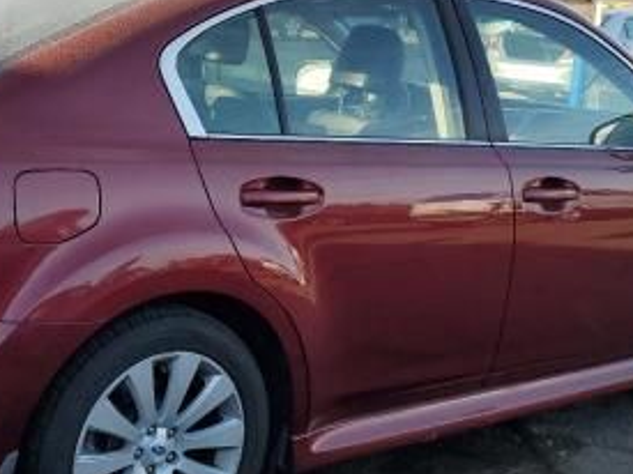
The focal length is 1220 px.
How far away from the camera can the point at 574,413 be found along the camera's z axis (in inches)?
187

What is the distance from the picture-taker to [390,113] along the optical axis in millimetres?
3558

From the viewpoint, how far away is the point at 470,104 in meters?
3.75

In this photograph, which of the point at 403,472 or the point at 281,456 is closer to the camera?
the point at 281,456

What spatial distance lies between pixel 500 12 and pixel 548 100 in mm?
344

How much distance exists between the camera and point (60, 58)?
115 inches

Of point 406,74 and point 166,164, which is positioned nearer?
point 166,164

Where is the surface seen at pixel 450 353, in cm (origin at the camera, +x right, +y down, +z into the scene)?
(40, 35, 372)

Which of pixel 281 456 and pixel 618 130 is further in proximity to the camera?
pixel 618 130

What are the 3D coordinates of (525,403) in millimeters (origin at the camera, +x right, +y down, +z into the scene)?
(675, 541, 4006)

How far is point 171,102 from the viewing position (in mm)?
3022

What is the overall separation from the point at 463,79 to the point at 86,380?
1.58 meters

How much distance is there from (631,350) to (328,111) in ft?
5.47

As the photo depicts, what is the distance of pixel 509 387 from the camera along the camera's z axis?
3980 mm

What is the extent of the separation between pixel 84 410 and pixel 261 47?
3.60 ft

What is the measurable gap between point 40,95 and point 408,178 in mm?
1131

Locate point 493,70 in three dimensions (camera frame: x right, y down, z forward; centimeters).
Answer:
(55, -52, 387)

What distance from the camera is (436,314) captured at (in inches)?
142

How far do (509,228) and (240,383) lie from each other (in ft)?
3.43

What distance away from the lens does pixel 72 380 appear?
2.83m

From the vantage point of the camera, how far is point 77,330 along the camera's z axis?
278 cm
